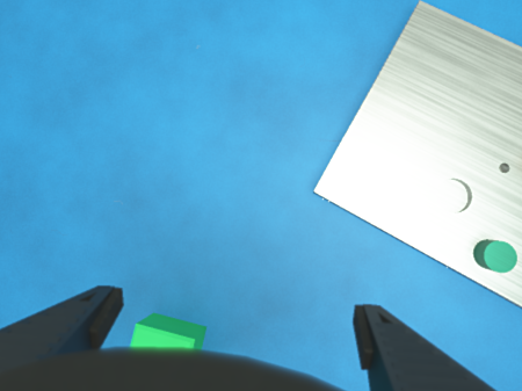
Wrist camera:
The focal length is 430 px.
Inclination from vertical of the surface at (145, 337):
89°
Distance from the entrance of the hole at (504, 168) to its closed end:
0.01 m
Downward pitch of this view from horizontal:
83°
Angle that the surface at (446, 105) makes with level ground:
0°
